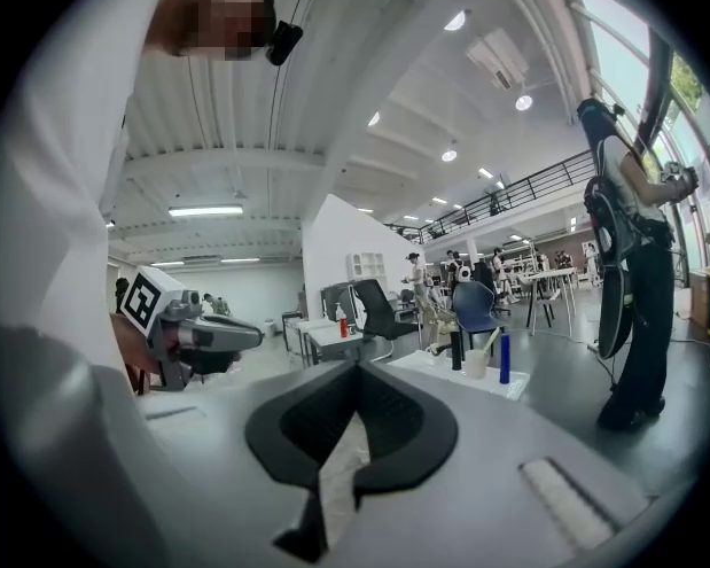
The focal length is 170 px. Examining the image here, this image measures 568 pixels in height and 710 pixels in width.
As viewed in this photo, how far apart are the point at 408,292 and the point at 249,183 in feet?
15.026

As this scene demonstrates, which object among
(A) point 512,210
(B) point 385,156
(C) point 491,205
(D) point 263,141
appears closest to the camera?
(D) point 263,141

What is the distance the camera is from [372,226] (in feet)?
15.494

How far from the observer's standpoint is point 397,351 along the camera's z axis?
229.0 centimetres

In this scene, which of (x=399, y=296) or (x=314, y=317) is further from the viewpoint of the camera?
(x=399, y=296)

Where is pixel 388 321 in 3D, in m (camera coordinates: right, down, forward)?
(0.313, 0.360, 1.599)

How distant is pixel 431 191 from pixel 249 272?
25.797ft

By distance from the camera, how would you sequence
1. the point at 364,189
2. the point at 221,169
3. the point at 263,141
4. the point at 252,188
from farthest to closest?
1. the point at 364,189
2. the point at 252,188
3. the point at 221,169
4. the point at 263,141

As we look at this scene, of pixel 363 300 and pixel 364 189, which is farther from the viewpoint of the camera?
pixel 364 189

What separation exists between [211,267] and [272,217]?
10.172 ft

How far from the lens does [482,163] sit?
180.12 inches

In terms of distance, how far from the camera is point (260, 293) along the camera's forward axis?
497.1cm

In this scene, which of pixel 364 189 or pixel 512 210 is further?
pixel 364 189

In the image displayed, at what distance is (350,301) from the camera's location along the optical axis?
9.412 feet

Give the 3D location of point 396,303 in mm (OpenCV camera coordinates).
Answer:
(1122, 536, 4604)

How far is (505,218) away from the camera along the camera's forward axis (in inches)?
165.01

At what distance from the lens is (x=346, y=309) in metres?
2.844

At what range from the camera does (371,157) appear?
18.309 ft

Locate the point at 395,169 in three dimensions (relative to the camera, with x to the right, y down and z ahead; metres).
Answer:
(1.636, -4.716, 6.143)

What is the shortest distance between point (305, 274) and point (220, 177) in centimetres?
204.7

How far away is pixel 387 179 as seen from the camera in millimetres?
6708

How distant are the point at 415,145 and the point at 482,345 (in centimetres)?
663.7

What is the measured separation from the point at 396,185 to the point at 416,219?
223.4 cm
